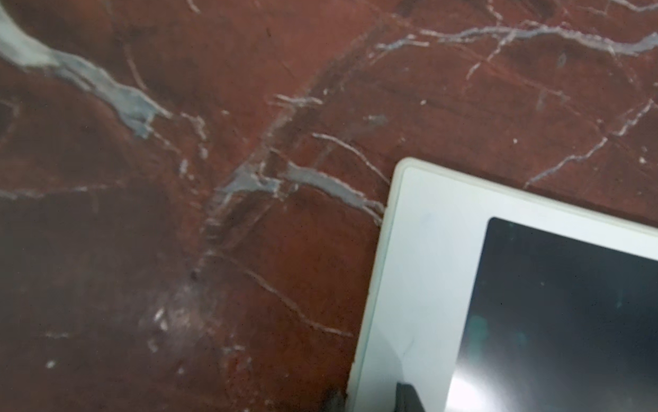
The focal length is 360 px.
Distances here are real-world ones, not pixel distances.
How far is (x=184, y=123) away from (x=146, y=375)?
6.1 cm

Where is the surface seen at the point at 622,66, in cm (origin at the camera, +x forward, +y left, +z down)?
(9.0, -8.3, -3.7)

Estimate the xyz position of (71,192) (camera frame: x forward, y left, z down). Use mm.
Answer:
(94, 61, -3)

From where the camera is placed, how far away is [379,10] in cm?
8.9

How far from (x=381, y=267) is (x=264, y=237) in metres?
0.031

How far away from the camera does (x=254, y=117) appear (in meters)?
0.092

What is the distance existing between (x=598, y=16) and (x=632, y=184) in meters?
0.045

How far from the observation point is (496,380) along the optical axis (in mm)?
96

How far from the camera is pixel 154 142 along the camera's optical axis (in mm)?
92

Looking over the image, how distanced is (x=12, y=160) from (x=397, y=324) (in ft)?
0.330

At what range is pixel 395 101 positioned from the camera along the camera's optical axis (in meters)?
0.091

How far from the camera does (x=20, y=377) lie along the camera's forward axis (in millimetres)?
99

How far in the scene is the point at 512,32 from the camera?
0.089 m

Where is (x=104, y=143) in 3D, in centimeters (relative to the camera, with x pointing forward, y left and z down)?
(9.2, 5.3, -1.4)

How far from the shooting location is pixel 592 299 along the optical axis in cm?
9.3

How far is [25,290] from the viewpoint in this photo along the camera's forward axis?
0.096 meters

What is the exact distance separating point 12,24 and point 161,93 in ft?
0.113

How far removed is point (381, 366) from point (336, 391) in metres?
0.014
